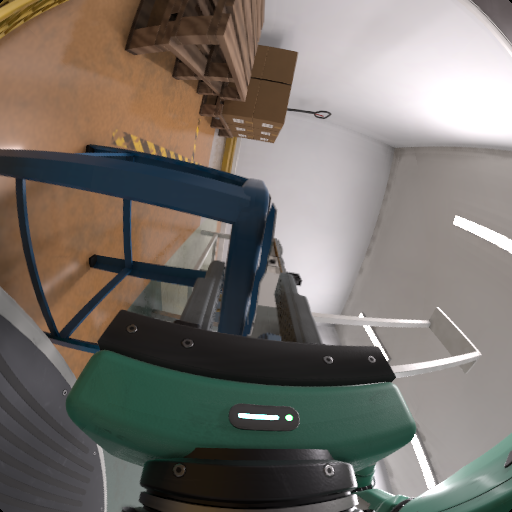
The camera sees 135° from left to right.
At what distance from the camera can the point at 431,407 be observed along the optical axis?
1.456 meters

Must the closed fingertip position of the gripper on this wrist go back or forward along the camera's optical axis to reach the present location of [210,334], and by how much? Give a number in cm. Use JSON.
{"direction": "back", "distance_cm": 9.1}

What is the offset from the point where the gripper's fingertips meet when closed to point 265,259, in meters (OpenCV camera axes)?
(0.011, -0.015, -0.015)

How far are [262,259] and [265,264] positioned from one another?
1.01 inches

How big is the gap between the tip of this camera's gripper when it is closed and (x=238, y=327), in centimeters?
9.3

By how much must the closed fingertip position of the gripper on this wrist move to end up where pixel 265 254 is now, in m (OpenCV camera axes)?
(0.011, -0.018, -0.010)

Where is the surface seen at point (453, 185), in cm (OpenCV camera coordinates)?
(243.8, -87.0, 178.7)

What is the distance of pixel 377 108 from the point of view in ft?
5.893

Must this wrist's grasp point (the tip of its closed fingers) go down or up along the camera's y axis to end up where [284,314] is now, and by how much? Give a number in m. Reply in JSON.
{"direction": "down", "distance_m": 0.018}

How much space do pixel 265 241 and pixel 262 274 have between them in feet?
0.102

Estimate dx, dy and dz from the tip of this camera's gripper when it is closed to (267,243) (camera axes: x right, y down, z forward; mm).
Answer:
(12, -26, -10)

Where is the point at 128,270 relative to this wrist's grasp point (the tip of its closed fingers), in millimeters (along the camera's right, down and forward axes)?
(-321, 20, 323)

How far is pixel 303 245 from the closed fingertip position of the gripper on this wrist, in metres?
3.769

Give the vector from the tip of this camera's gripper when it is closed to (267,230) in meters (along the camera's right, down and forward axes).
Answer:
(0.013, -0.037, 0.006)

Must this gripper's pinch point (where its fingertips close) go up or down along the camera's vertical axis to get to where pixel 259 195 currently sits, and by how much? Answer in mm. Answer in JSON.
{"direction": "up", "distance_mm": 73}

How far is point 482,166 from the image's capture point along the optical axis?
1.289 meters

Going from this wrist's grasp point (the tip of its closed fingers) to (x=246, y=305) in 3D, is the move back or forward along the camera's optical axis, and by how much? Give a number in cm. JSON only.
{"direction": "forward", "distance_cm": 5.6}

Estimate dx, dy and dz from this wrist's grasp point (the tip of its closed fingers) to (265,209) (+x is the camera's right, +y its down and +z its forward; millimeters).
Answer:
(13, -58, 26)

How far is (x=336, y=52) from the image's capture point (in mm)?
1024

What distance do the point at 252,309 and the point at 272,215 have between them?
80 millimetres
